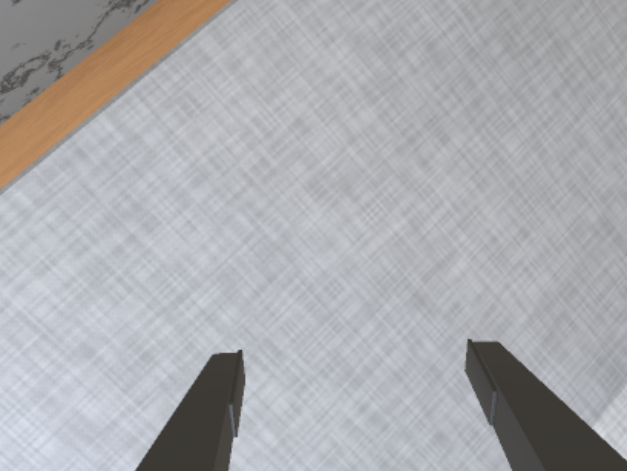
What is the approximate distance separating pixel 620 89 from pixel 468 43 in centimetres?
7.2

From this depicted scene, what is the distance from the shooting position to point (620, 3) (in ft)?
0.698

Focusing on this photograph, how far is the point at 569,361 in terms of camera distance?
8.37 inches

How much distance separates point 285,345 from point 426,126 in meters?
0.095

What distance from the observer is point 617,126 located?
21.4cm

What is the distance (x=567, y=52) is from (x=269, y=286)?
0.496 ft

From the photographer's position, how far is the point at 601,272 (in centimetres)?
21.5

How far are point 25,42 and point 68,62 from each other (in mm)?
170

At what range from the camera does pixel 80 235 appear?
16.5 cm

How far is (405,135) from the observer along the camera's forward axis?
0.191 metres

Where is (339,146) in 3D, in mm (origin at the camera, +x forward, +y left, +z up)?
(185, -9, 32)

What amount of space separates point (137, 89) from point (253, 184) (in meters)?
0.049

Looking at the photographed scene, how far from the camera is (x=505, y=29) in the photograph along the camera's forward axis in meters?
0.200

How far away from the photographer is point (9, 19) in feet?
2.109

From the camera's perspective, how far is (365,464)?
192 millimetres

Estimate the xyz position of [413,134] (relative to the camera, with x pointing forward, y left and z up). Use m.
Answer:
(0.192, -0.037, 0.038)

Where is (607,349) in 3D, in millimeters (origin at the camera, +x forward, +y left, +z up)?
(217, -122, -47)
